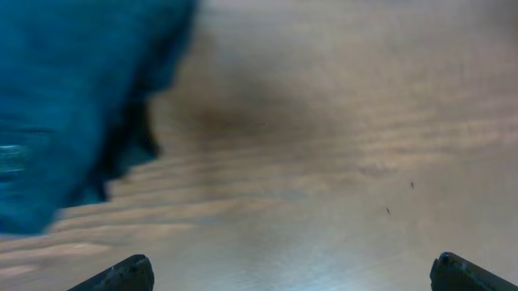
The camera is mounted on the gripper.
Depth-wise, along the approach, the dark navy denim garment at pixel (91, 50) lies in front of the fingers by 0.138 m.
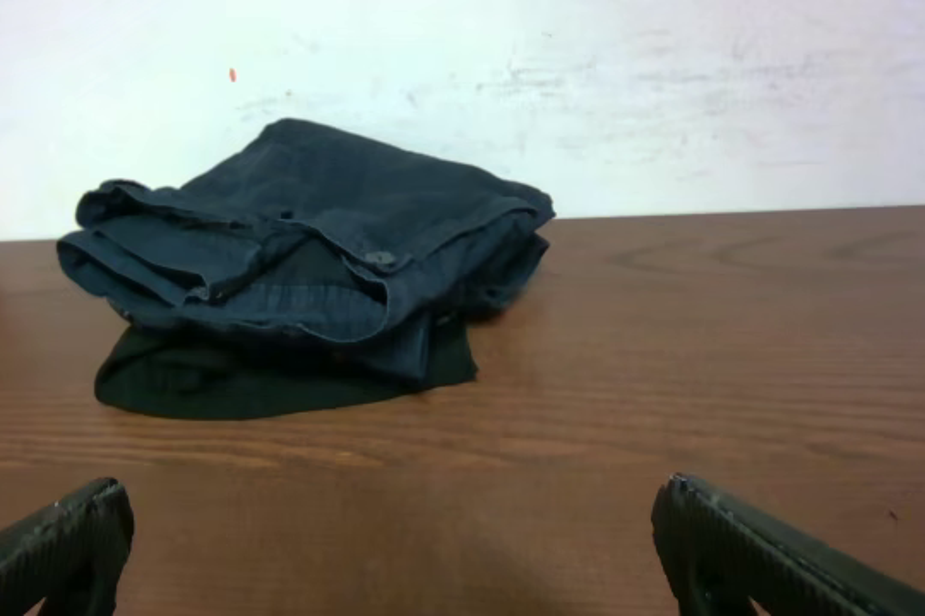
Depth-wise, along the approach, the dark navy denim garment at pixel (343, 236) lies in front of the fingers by 0.238 m.
